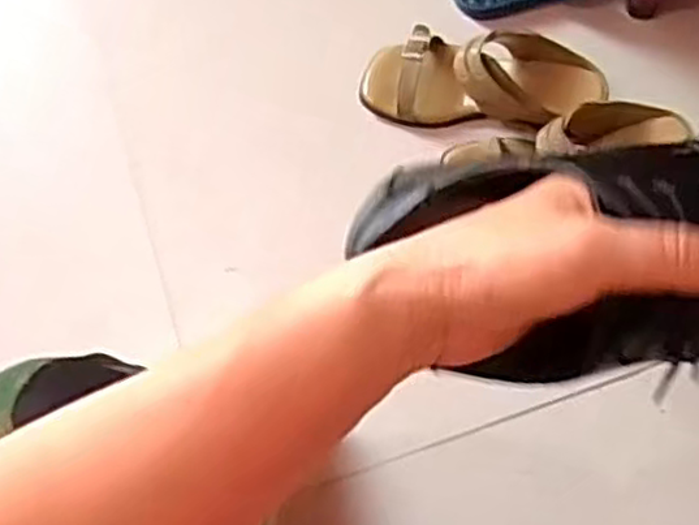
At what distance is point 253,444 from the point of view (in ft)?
0.988

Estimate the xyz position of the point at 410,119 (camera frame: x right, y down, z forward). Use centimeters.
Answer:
(6.3, -14.3, 88.4)

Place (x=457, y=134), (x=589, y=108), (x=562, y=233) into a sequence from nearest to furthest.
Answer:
(x=562, y=233)
(x=589, y=108)
(x=457, y=134)

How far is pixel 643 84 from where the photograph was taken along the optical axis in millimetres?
1020

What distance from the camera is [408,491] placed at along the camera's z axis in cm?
81.4

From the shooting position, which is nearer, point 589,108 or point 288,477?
point 288,477

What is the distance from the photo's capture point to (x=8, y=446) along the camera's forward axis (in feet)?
0.989

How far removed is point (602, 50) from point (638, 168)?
708mm

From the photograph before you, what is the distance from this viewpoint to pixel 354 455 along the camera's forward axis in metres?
0.814

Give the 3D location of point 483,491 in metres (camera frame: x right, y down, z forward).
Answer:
(0.125, 0.211, 0.810)

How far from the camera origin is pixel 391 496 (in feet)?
2.667

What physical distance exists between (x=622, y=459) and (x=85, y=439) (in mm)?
606

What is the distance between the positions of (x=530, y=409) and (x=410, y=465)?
0.401 feet

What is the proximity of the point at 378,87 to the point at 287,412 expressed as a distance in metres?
0.633

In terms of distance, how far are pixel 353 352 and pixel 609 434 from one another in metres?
0.561

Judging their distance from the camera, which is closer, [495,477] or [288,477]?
[288,477]

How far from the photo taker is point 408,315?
30.4cm

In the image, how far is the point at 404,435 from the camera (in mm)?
821

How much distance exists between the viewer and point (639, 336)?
33.1 cm

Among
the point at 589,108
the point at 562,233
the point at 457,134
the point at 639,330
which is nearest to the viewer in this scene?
the point at 562,233

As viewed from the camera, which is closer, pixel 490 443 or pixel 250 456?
pixel 250 456

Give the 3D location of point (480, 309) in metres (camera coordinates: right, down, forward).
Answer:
(0.046, 0.016, 0.303)

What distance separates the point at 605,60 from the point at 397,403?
471 mm
